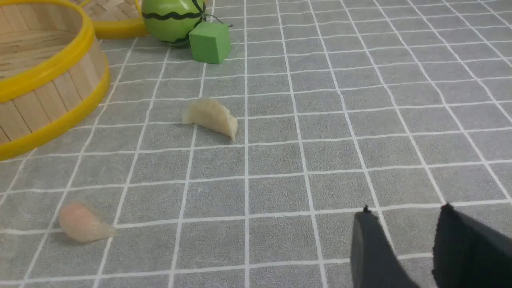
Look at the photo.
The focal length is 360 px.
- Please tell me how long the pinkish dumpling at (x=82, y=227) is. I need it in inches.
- approx. 1.4 inches
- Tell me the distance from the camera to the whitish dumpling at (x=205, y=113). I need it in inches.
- approx. 13.1 inches
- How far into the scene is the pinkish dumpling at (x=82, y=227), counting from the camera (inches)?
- approx. 9.9 inches
